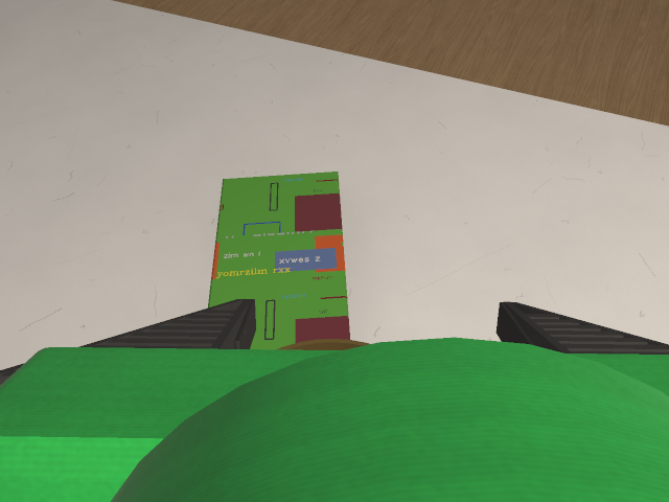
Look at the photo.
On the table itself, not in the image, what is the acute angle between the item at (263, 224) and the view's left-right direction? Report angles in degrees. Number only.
87
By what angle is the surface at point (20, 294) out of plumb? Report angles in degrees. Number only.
90
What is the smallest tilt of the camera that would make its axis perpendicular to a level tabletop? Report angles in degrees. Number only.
38
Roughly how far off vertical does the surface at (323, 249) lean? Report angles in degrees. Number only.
90
